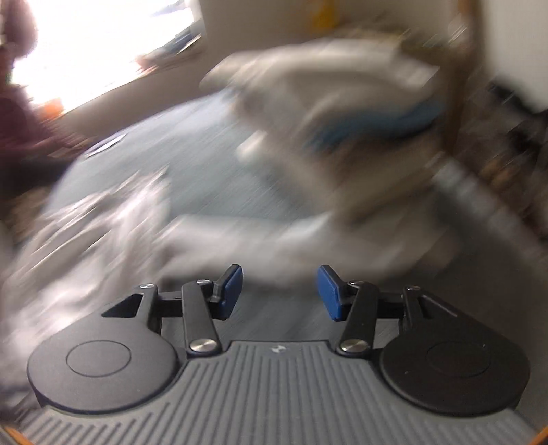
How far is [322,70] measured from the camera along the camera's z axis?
199 mm

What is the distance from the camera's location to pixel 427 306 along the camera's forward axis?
7.7 cm

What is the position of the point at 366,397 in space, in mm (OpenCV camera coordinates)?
(18, 36, 42)

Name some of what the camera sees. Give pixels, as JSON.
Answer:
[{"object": "shirt", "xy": [103, 233]}]

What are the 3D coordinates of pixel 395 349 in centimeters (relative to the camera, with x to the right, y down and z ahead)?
(2.9, 3.1, 5.5)

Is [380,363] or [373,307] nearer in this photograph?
[380,363]

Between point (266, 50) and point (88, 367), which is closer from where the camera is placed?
point (88, 367)

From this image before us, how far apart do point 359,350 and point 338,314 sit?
39mm

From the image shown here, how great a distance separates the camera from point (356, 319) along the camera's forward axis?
0.236 feet

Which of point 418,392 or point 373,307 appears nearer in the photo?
point 418,392

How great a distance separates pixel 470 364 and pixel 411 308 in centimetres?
3.3

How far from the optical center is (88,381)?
0.124ft

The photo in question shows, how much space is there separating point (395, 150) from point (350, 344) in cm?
24.1

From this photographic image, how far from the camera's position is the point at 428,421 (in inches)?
1.29

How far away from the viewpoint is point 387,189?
26.9 centimetres

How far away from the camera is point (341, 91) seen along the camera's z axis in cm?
20.0

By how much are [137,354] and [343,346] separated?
0.052 meters

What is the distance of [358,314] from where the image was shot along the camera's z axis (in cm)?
7.5
